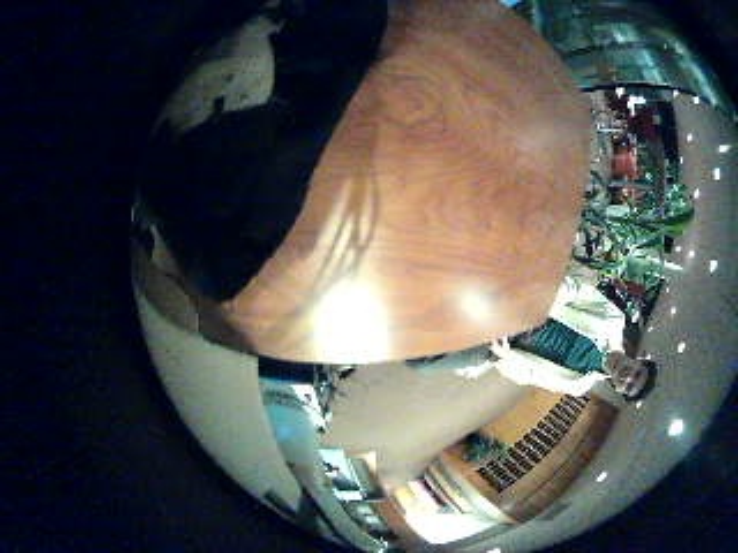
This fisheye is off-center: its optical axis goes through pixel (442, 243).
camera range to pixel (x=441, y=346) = 7.9 in
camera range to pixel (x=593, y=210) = 21.0 in
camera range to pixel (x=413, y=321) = 6.7 in
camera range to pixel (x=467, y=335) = 8.6 in
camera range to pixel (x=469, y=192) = 6.7 in
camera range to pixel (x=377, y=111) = 4.3 in
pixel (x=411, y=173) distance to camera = 5.4 in
